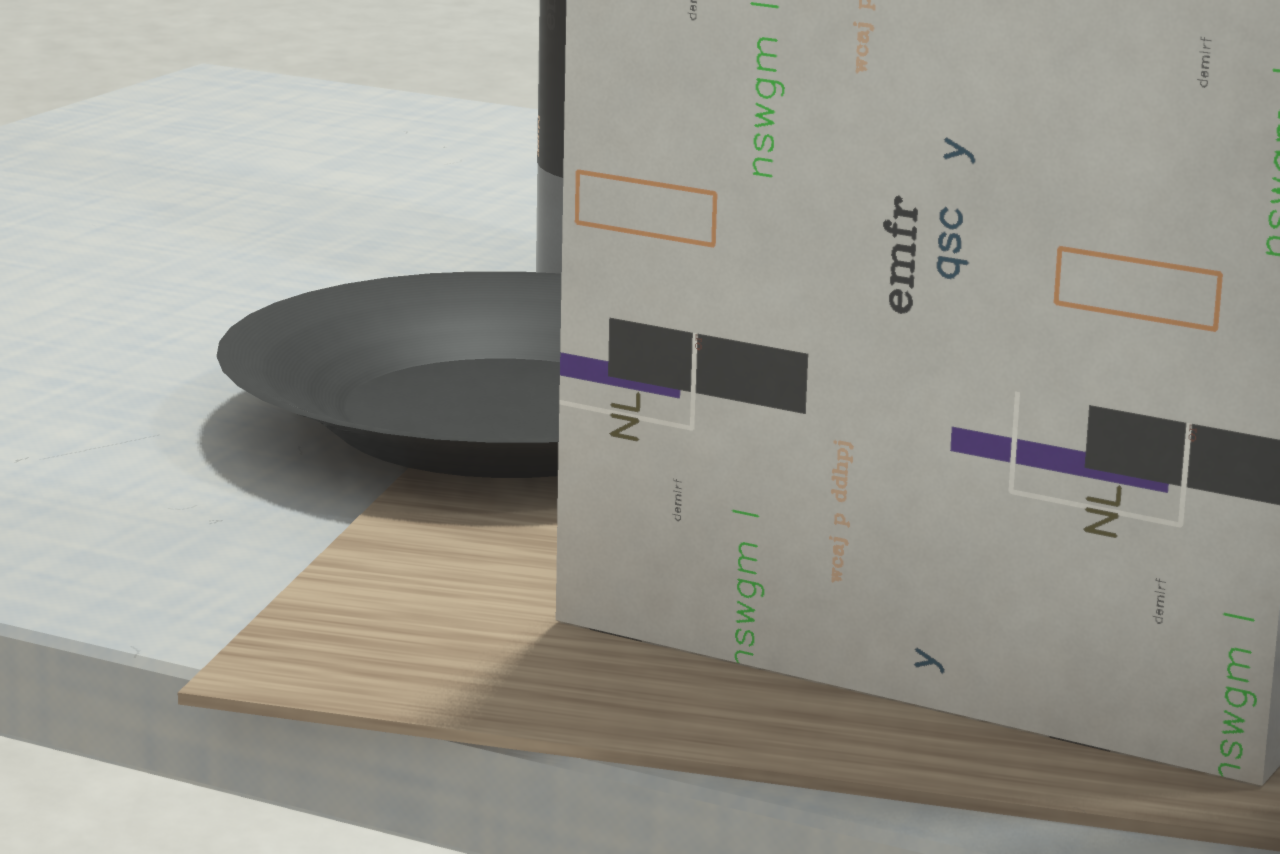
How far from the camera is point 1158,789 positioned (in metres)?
0.614

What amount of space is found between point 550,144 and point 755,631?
27.8 cm

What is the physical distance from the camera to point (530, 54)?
4.884 m

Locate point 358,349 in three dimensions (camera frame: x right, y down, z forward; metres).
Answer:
(-0.076, -0.021, 0.845)

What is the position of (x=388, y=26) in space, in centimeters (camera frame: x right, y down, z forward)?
(-40.6, -64.7, 506.4)

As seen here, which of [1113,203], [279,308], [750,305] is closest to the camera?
[1113,203]

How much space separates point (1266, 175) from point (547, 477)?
0.816 ft

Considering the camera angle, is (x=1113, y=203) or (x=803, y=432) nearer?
(x=1113, y=203)

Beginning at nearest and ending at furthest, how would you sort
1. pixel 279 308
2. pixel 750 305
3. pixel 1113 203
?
1. pixel 1113 203
2. pixel 750 305
3. pixel 279 308

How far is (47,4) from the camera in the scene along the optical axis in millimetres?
5166

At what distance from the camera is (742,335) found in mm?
645

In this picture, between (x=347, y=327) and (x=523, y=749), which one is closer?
(x=523, y=749)

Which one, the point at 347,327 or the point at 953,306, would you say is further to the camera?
the point at 347,327

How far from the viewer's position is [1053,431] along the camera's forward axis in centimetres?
61.6

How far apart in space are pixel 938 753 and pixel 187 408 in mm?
280

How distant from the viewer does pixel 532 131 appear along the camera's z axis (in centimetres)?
114.3

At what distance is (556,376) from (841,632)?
0.686 feet

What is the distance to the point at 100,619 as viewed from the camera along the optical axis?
2.265ft

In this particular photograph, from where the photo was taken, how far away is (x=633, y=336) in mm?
658

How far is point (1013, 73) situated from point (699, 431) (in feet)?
0.349

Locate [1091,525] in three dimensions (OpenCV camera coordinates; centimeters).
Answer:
(8.9, 1.9, 61.8)

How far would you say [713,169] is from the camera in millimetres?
638

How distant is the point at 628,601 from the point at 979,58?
0.148 metres
